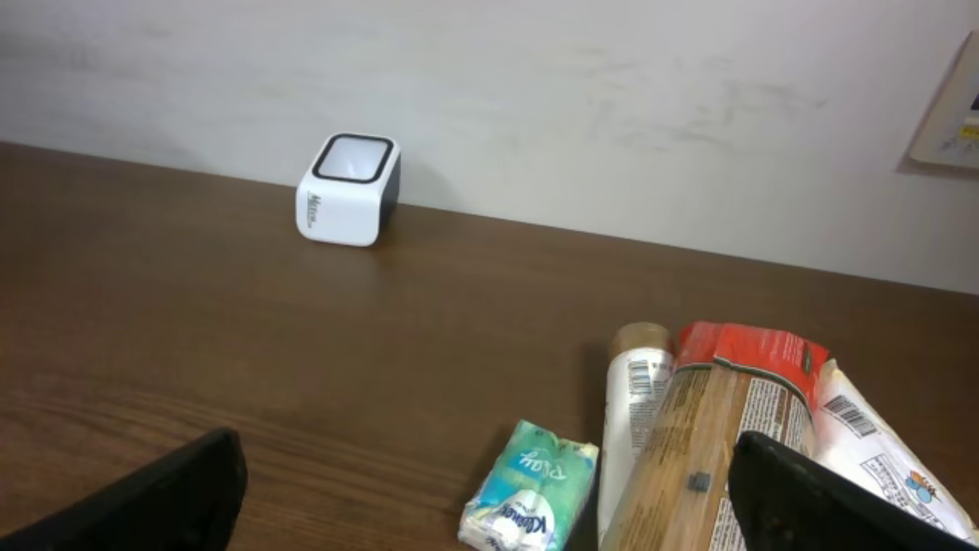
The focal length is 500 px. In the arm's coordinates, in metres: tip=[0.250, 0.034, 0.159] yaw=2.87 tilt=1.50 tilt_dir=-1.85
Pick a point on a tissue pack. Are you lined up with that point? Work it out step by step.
Tissue pack: pixel (526, 489)
Where the gripper would land, going straight down: below the picture
Offset right in the picture: about 0.032 m
Offset up in the picture: about 0.100 m
Picture right, in the arm's axes = (cos(yaw), sin(yaw)) = (cos(2.87), sin(2.87)) = (-0.963, 0.268)
Picture up, in the arm's axes = (-sin(yaw), cos(yaw)) = (-0.268, -0.963)
Move = offset right * picture right + offset up * picture up = 0.032 * (-0.963, 0.268) + 0.100 * (-0.268, -0.963) = (-0.058, -0.088) m
Target = tip + move = (0.250, 0.034) + (-0.058, -0.088) = (0.192, -0.054) m
Distance to move = sqrt((-0.058)^2 + (-0.088)^2) = 0.105 m
Lined up (within 0.02 m)? 0.105 >= 0.02, so no
